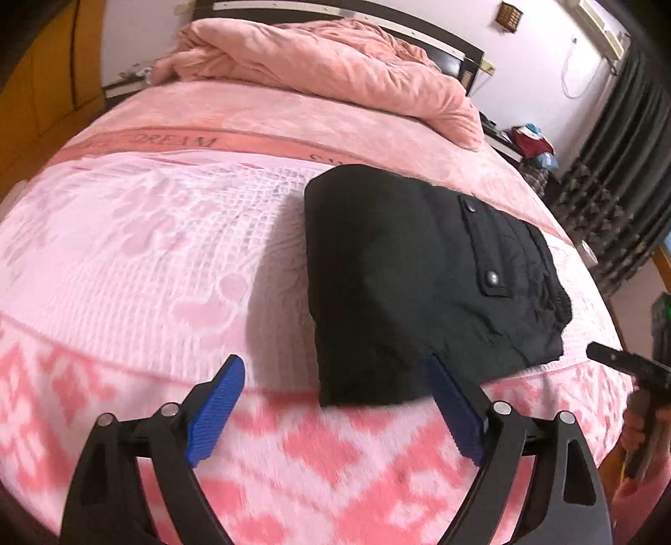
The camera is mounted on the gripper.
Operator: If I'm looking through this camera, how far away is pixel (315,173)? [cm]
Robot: 40.1 cm
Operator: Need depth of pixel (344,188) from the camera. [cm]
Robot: 28.4 cm
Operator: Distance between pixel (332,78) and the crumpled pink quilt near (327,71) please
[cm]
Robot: 3.2 cm
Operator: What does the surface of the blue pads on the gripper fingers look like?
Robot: The blue pads have a finely ridged, textured surface.
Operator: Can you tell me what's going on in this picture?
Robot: A gripper with blue-padded fingers is in front of a folded black garment on a pink patterned bed, while a hand at the right edge holds another dark device.
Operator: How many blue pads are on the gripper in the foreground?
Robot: Two blue pads
